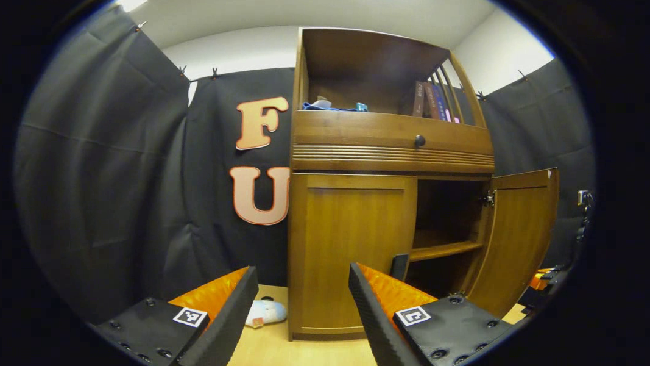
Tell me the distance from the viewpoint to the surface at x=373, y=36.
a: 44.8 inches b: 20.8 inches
b: 20.8 inches
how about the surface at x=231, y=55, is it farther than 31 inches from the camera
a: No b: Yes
b: Yes
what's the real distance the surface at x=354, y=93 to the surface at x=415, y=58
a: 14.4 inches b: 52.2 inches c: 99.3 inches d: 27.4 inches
a: 14.4 inches
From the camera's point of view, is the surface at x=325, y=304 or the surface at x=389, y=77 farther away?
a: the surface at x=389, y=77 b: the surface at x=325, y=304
a: the surface at x=389, y=77
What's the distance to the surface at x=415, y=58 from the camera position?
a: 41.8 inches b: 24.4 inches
b: 24.4 inches
